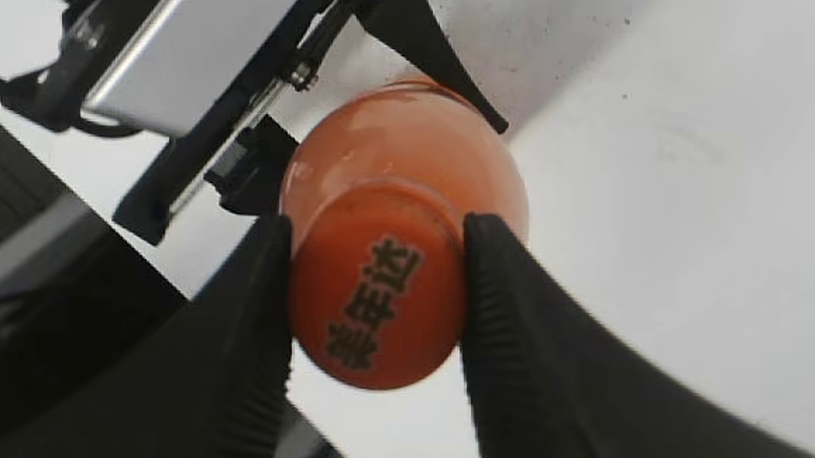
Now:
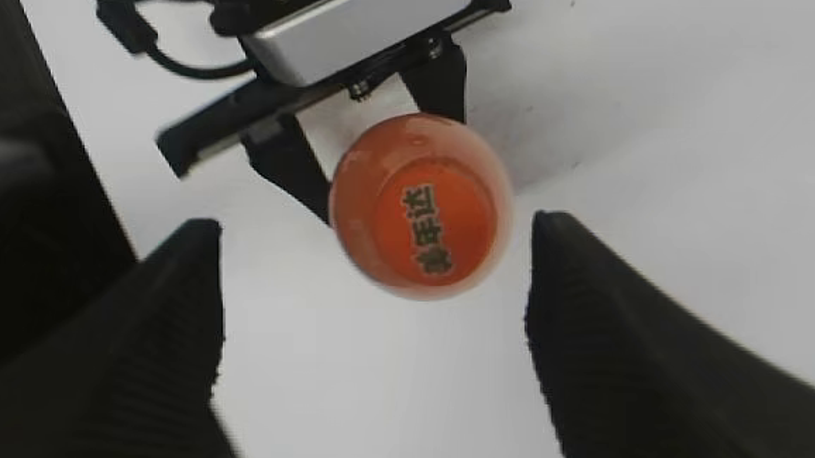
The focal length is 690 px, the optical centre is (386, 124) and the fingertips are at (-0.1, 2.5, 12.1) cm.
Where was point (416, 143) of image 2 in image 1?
[346, 158]
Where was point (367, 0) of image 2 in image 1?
out of view
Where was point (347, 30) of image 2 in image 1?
[204, 38]
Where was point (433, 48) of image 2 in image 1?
out of view
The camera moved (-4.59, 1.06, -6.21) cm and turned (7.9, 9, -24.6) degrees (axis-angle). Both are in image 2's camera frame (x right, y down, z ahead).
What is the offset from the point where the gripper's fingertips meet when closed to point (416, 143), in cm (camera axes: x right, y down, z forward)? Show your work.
Match in image 1: (346, 158)
Lens distortion: small
Without the rotation = (346, 158) rotated by (-7.9, -9, 24.6) degrees = (205, 210)
Shift in x = 205 - 416 = -211 px
Pixels from centre = 205 - 386 = -181 px
Depth = (focal length · move right - pixels from centre · move ahead) / shift = (690 · (-4.59) - (-181) · (-6.21)) / (-211) = (-3167.1 - 1124.01) / (-211) = -4291.11 / (-211) = 20.3 cm
Right of the camera = (x - centre x) · depth / focal length = (416 - 386) · 20.3 / 690 = 0.9 cm
Down from the camera = (y - centre y) · depth / focal length = (143 - 124) · 20.3 / 690 = 0.6 cm
Offset = (right, down, depth) - fingertips = (0.9, 0.6, 20.3) - (-0.1, 2.5, 12.1) = (1.0, -1.9, 8.2) cm
Between the fingers? no
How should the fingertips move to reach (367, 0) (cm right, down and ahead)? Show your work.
Match in image 1: out of view, so can't triangulate
Depth ≈ 20.5 cm
Right of the camera = (x - centre x) · depth / focal length = (367 - 386) · 20.5 / 690 = -0.6 cm
Down from the camera = (y - centre y) · depth / focal length = (0 - 124) · 20.5 / 690 = -3.7 cm
Offset = (right, down, depth) - fingertips = (-0.6, -3.7, 20.5) - (-0.1, 2.5, 12.1) = (-0.5, -6.2, 8.4) cm
Between the fingers? no
